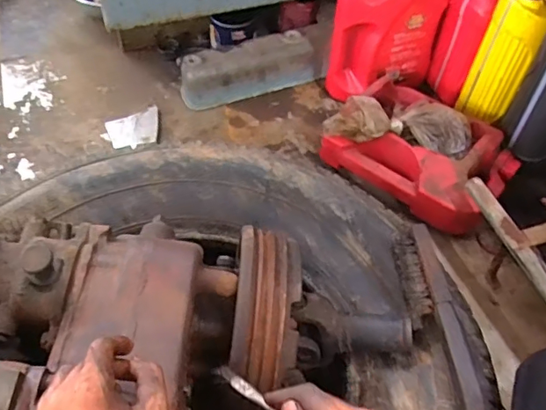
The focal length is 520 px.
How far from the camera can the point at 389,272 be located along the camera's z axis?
638 millimetres

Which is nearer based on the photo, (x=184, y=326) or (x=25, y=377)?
(x=25, y=377)

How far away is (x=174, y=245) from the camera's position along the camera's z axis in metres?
0.525

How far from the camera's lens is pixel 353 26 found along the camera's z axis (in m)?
0.952

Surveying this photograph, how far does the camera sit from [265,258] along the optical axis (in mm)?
541

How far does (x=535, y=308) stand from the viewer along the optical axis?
761 mm

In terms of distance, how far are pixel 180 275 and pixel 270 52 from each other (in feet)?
2.110

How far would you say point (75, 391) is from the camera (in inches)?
13.36

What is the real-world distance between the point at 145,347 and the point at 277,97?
72.3cm

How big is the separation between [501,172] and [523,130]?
0.074 m

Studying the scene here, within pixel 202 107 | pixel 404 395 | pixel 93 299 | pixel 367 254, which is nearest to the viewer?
pixel 93 299

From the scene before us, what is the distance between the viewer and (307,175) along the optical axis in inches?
27.85

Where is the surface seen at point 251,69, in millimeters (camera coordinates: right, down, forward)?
(-42, -269, 1027)

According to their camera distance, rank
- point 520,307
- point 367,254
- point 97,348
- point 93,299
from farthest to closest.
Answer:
point 520,307 > point 367,254 > point 93,299 > point 97,348

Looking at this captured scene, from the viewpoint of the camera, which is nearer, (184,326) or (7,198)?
(184,326)

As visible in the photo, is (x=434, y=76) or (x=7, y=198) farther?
(x=434, y=76)

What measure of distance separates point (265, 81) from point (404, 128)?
317mm

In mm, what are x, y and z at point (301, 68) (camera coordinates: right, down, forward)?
(57, -279, 1067)

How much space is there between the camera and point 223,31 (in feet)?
3.594

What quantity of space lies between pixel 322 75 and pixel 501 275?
54.1cm

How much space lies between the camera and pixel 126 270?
1.645ft

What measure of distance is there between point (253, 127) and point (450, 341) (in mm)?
609

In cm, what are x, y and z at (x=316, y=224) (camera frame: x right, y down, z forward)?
(5.7, 2.6, 69.2)
